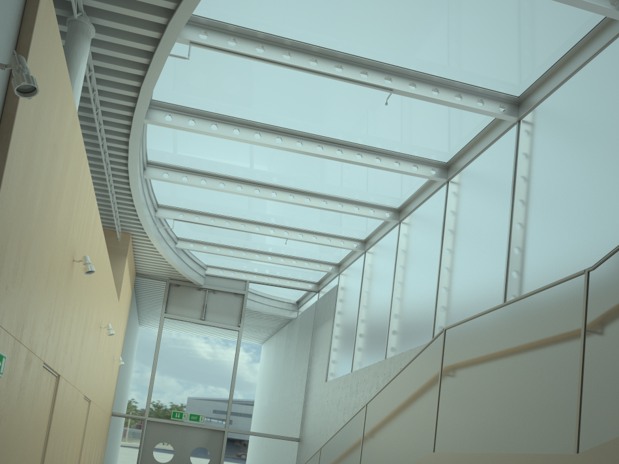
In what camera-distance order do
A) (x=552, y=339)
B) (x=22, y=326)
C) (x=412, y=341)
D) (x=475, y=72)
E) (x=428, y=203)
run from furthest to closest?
(x=428, y=203)
(x=412, y=341)
(x=475, y=72)
(x=22, y=326)
(x=552, y=339)

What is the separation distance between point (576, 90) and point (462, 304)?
2.65 m

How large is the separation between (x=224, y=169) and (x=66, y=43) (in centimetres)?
408

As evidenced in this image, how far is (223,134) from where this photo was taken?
8219 millimetres

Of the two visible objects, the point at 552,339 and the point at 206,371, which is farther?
the point at 206,371

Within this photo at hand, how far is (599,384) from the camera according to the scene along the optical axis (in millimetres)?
2721

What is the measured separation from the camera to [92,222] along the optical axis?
6517 millimetres

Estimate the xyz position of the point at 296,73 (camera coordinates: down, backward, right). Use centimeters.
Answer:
(-177, -733, -15)

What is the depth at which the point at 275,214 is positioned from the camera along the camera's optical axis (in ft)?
36.8

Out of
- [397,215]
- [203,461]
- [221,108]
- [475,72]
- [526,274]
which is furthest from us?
[203,461]

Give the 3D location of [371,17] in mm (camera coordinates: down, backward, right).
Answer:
(-2060, -6460, 624)

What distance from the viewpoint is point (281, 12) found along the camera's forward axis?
6.47 metres

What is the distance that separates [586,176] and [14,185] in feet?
16.7

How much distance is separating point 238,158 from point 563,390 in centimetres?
710

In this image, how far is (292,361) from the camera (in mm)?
14280

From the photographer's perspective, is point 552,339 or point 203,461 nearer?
point 552,339

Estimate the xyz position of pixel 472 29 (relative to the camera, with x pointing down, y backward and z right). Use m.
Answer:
(-1.97, -6.52, 1.66)

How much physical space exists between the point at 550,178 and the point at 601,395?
417 cm

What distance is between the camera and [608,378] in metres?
2.68

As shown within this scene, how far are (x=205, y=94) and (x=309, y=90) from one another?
52.6 inches

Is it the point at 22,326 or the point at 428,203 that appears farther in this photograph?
the point at 428,203

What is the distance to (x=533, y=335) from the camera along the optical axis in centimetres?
336

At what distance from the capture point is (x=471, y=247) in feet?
25.3
